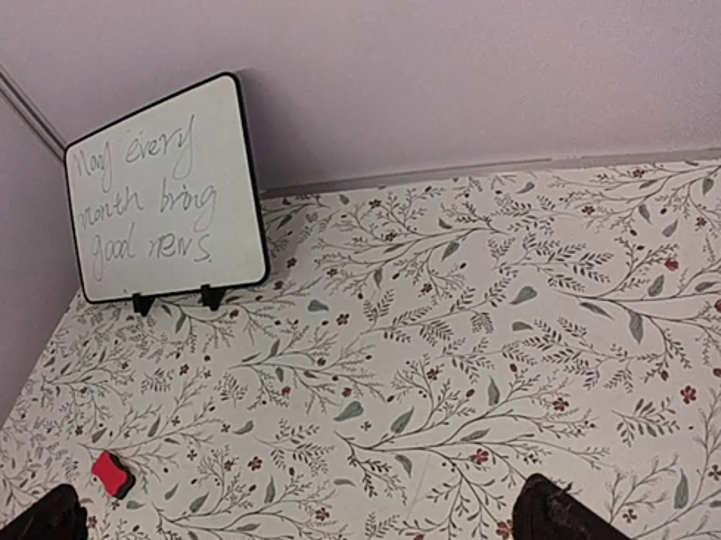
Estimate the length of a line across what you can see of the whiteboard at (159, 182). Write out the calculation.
Actual span ~ 28.9 cm
Edge pixels: (147, 107), (178, 290)
Span in the image = sqrt((178 - 147)**2 + (290 - 107)**2) = 186 px
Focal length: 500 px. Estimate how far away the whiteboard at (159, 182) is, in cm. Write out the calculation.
Depth = focal length * actual span / span in the image = 500 * 28.9 / 186 = 77.7 cm
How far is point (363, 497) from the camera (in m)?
0.446
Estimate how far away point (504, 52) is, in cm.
52.7
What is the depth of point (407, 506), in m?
0.420
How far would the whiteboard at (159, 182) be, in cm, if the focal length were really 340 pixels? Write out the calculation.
Depth = focal length * actual span / span in the image = 340 * 28.9 / 186 = 52.8 cm
